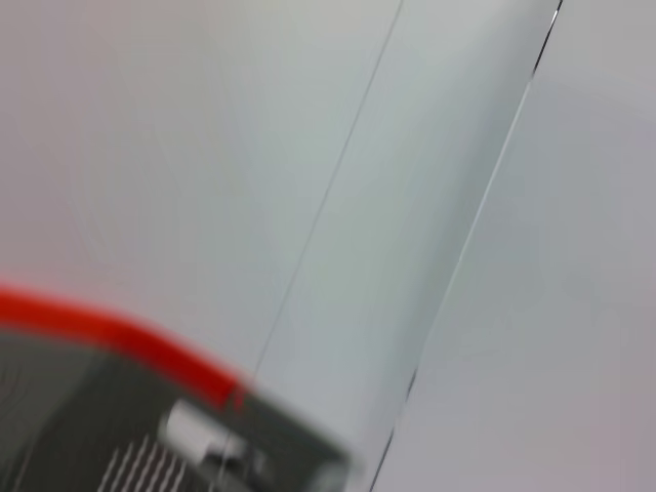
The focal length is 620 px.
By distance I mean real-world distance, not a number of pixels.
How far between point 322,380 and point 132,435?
34.7cm

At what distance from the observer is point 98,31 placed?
0.439 meters

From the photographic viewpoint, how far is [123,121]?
1.550ft

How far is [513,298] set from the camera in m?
0.971

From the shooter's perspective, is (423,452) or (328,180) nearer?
(328,180)

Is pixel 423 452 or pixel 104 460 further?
pixel 423 452

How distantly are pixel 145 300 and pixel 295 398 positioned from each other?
286 mm

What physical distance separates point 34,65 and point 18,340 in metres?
0.189

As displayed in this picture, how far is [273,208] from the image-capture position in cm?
62.9

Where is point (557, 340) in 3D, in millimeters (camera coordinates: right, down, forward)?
(347, 134, 927)

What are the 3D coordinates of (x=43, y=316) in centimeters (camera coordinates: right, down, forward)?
(-20.0, 4.8, 45.3)

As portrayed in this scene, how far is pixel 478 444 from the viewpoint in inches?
36.87

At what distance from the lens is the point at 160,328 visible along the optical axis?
556 mm

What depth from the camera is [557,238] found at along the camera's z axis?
0.965 m

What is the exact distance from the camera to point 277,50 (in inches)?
22.53

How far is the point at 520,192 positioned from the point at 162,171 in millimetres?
671

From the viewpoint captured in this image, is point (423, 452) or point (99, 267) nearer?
point (99, 267)

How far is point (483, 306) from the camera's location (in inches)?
38.88

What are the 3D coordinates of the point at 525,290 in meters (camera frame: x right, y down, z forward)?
(0.314, 0.062, 0.966)

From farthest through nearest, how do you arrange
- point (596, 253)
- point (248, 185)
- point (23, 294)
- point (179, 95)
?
point (596, 253)
point (248, 185)
point (179, 95)
point (23, 294)

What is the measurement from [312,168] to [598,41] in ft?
2.059

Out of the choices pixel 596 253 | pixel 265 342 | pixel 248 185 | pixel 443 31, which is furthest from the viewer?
pixel 596 253

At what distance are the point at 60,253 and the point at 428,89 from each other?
516mm
